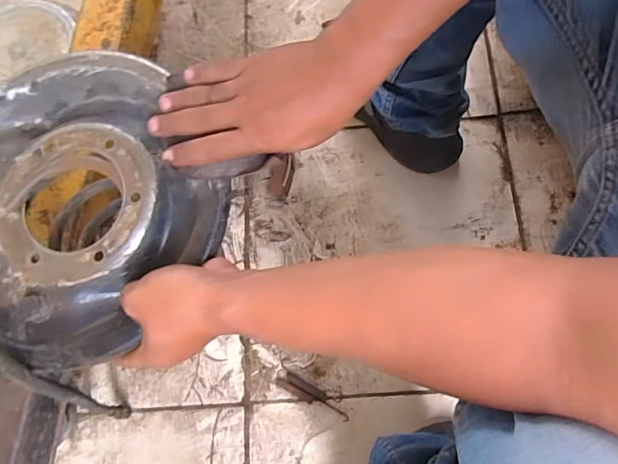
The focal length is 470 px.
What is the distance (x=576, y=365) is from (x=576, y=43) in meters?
0.272

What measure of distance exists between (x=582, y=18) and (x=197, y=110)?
30.6 centimetres

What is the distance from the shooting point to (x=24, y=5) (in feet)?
2.260

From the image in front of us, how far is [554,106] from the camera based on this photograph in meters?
0.406

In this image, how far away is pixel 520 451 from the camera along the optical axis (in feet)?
0.670

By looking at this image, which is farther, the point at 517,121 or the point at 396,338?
the point at 517,121

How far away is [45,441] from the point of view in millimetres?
532

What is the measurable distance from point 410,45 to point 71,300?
12.92 inches

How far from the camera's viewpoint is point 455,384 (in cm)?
24.2

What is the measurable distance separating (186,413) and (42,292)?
0.316m

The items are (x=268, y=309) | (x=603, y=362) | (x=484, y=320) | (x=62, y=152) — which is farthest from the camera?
(x=62, y=152)

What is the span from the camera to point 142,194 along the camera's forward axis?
405 millimetres

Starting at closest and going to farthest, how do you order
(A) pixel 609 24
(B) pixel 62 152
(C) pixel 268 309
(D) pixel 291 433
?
(C) pixel 268 309, (A) pixel 609 24, (B) pixel 62 152, (D) pixel 291 433

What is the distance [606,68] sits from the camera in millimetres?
344

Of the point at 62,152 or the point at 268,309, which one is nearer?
the point at 268,309

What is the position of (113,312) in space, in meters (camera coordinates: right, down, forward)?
(-0.160, 0.066, 0.396)

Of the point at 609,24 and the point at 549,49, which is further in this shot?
the point at 549,49

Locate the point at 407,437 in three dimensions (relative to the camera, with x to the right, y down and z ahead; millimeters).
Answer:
(110, 228, 518)

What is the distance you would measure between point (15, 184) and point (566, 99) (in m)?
0.477

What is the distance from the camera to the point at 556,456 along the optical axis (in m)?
0.192

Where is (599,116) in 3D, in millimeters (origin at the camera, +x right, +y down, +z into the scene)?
(228, -90, 356)

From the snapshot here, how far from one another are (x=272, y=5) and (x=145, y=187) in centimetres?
56.2

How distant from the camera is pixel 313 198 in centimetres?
71.7
